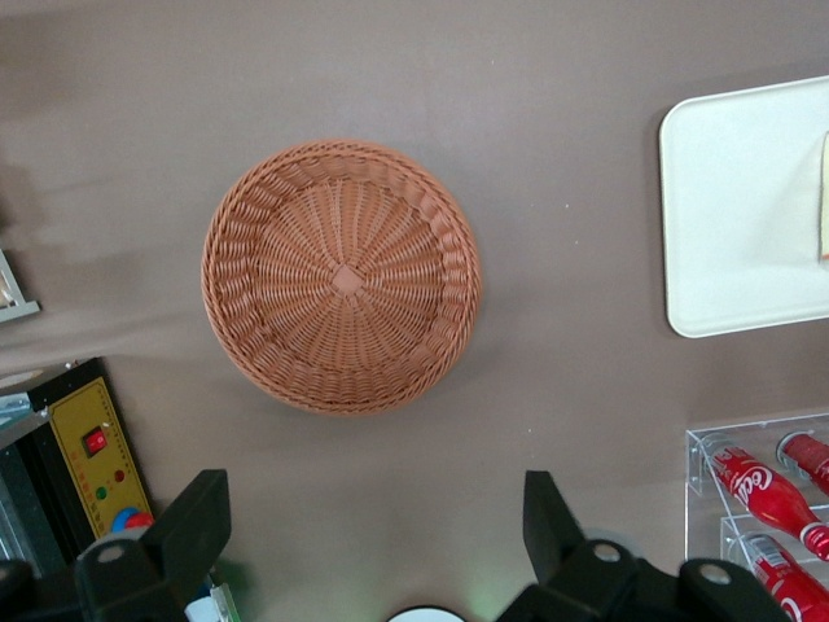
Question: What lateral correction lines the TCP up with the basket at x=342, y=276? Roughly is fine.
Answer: left by 7 cm

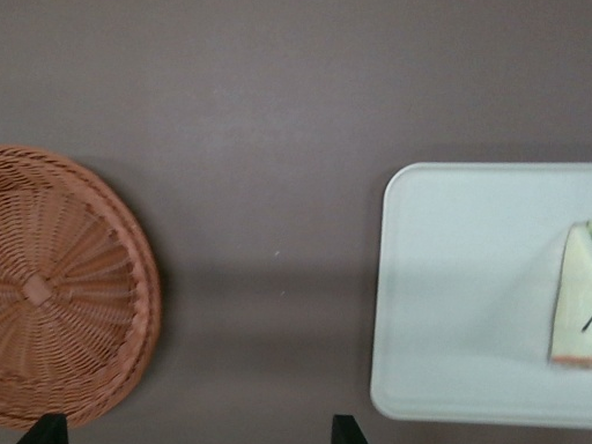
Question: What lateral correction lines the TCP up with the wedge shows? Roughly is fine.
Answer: right by 34 cm

